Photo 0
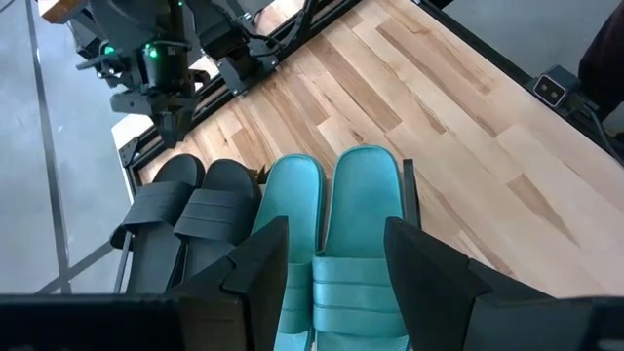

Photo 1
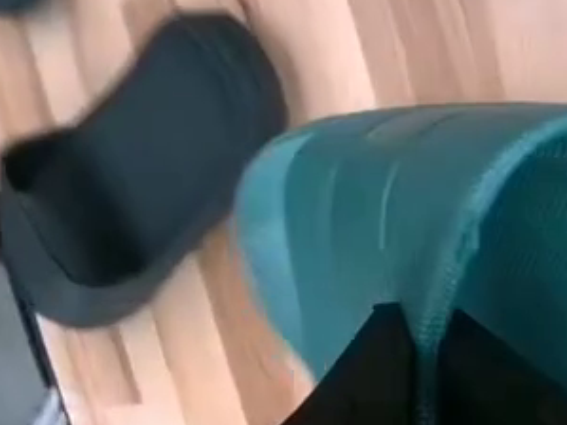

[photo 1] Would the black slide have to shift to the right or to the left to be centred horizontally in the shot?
right
